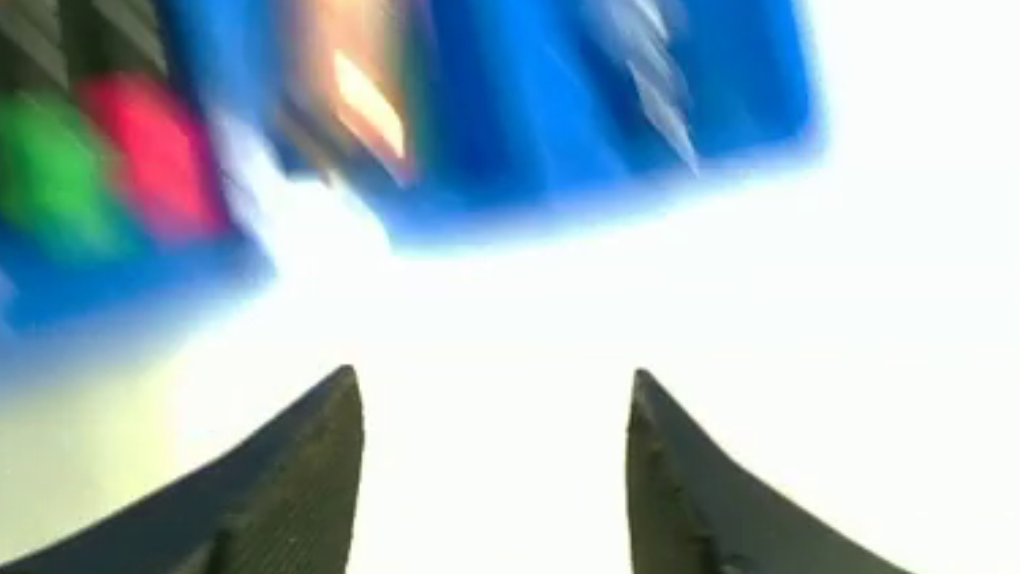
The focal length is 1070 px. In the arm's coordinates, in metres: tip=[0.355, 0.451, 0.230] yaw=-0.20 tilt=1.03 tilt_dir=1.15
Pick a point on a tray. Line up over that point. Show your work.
Tray: pixel (754, 107)
Where the gripper would land: (293, 382)
Offset right in the image: about 0.137 m
Offset up in the image: about 0.091 m
Image right, in the arm's axes = (cos(yaw), sin(yaw)) = (cos(-0.20), sin(-0.20)) = (0.980, -0.199)
Image up, in the arm's axes = (-sin(yaw), cos(yaw)) = (0.199, 0.980)
Move = offset right * image right + offset up * image up = 0.137 * (0.980, -0.199) + 0.091 * (0.199, 0.980) = (0.152, 0.062) m
New position = tip + move = (0.355, 0.451) + (0.152, 0.062) = (0.507, 0.513) m
Length of the move = sqrt(0.152^2 + 0.062^2) = 0.164 m
Lined up to begin with (within 0.02 m)? 0.164 >= 0.02, so no
